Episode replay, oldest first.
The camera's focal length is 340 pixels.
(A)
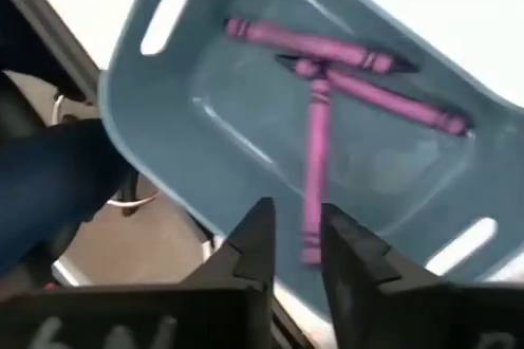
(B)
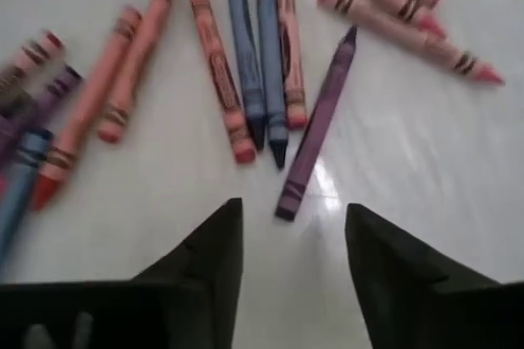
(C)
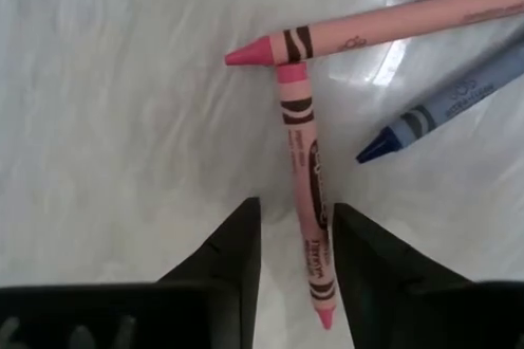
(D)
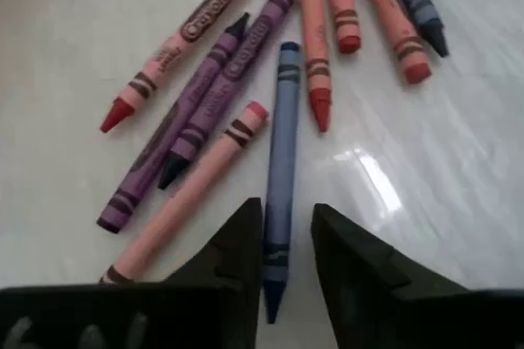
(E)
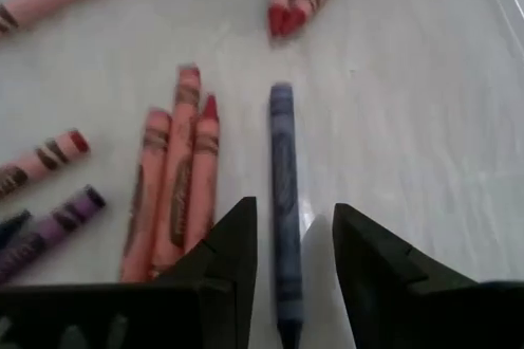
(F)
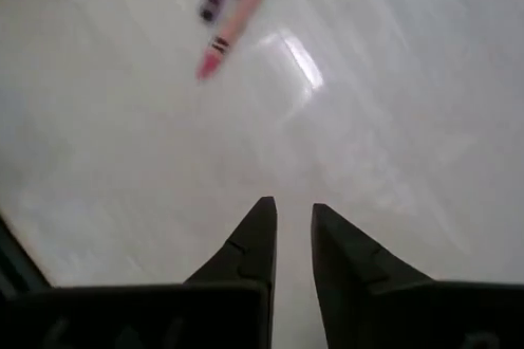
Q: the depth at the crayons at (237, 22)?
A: From the viewpoint of this photo, the crayons at (237, 22) is 7.4 inches away.
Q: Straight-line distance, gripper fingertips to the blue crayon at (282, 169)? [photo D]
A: The distance separating the blue crayon at (282, 169) from the fingertips is 0.6 inches.
